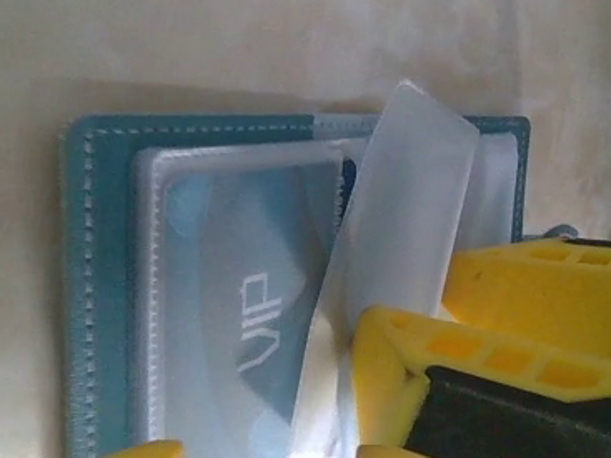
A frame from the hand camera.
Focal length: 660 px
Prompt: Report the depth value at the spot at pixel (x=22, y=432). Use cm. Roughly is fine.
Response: Roughly 11 cm.

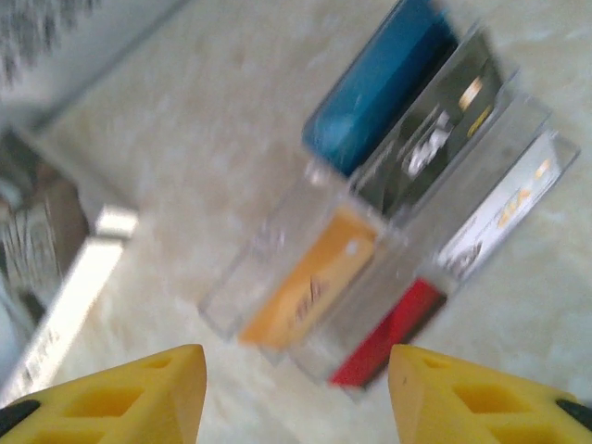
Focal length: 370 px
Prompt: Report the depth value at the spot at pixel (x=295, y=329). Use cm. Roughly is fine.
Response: Roughly 21 cm.

